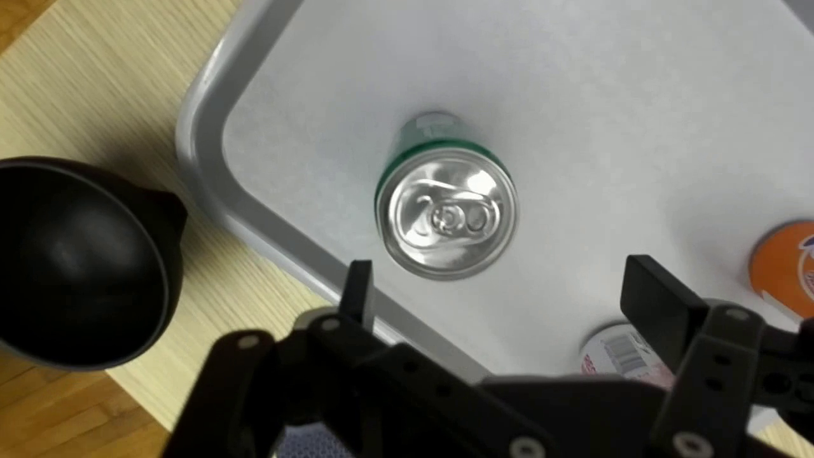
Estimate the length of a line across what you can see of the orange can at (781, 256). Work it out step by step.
Real span ≈ 4.6 cm
Endpoints: (781, 227), (781, 305)
Span in pixels = 305 - 227 = 78 px
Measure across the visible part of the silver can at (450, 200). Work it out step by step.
Real span ≈ 5.4 cm
Endpoints: (383, 175), (515, 225)
Span in pixels = √((515 - 383)² + (225 - 175)²) = 141 px
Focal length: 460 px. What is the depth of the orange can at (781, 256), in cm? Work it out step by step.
Distance from the camera = focal length × real span / span in pixels = 460 × 4.6 / 78 = 27.1 cm
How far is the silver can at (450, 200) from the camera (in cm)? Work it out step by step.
Distance from the camera = focal length × real span / span in pixels = 460 × 5.4 / 141 = 17.6 cm
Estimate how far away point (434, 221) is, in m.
0.175
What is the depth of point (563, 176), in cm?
27.2
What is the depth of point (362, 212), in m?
0.285
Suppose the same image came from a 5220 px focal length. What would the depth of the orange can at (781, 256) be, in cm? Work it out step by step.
Distance from the camera = focal length × real span / span in pixels = 5220 × 4.6 / 78 = 307.8 cm
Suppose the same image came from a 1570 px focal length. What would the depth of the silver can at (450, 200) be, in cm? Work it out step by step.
Distance from the camera = focal length × real span / span in pixels = 1570 × 5.4 / 141 = 60.1 cm
